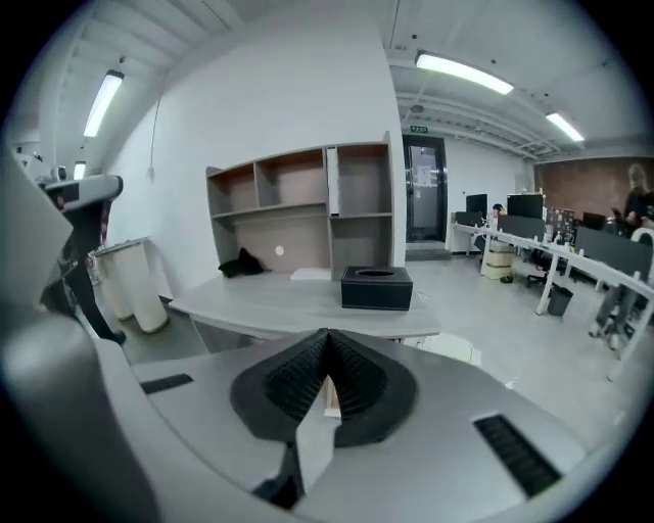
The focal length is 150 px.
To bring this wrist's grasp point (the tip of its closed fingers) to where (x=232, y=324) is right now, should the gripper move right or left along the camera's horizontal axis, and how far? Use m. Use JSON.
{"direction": "left", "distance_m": 0.298}

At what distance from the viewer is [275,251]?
32.27 inches

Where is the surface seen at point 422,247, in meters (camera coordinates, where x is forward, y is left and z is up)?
(3.429, -2.241, 0.173)

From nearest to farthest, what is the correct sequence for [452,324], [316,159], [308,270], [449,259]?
[316,159] → [308,270] → [452,324] → [449,259]

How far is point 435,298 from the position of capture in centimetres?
166.5

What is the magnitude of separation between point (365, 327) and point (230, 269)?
0.76 metres

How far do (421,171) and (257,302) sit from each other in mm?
4050

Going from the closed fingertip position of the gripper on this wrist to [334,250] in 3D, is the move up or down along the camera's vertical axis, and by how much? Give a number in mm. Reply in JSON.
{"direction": "up", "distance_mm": 74}

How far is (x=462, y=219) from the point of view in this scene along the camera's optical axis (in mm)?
2677

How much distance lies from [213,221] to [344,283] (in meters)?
0.75

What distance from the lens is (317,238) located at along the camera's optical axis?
0.77 metres

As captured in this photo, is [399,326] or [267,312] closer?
[399,326]

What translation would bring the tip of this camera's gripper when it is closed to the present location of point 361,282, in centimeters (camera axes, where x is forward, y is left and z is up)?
(33.0, -9.6, -2.7)

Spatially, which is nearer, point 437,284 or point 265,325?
point 265,325

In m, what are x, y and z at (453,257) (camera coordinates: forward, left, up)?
(3.040, -2.859, -0.073)

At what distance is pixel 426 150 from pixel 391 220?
3.79 meters

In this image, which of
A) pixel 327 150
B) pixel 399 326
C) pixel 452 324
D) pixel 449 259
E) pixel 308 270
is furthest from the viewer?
pixel 449 259

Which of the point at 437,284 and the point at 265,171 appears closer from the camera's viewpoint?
the point at 265,171

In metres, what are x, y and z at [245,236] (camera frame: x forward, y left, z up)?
(0.817, 0.484, 0.105)

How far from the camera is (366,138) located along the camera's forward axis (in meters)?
0.60

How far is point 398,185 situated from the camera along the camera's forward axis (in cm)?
64.0

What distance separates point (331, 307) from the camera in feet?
1.56

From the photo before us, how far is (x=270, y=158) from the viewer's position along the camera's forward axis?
58.0 cm

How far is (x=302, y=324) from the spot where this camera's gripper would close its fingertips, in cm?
33.9

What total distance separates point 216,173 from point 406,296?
3.193 ft

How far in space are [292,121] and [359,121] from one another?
1.067ft

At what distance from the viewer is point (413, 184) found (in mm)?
3148
